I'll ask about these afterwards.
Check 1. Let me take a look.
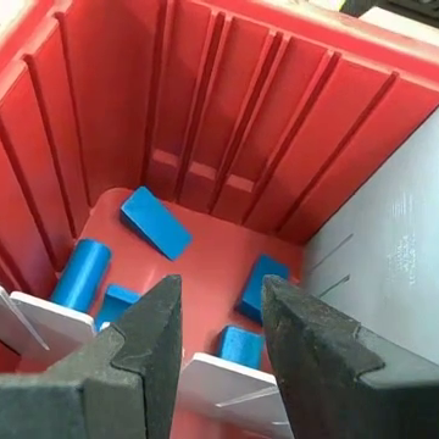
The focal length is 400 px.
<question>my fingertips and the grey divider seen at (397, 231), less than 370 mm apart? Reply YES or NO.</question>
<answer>YES</answer>
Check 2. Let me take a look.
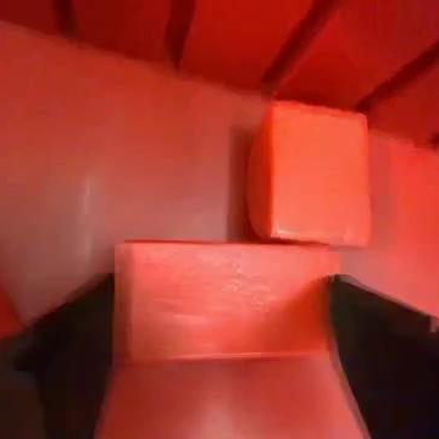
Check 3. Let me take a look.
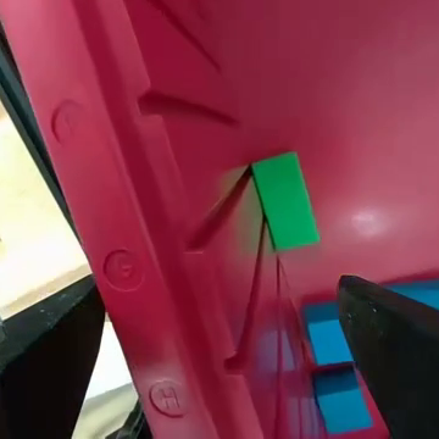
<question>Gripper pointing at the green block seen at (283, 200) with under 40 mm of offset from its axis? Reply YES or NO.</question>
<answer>NO</answer>
